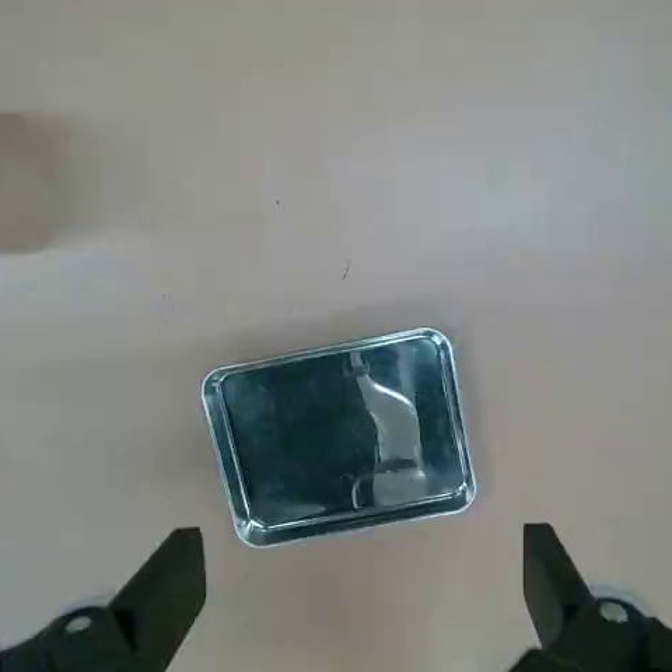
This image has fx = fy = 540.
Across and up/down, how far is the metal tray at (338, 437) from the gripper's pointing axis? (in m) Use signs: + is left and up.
(0.058, -0.102)
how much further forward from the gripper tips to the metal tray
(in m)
0.422
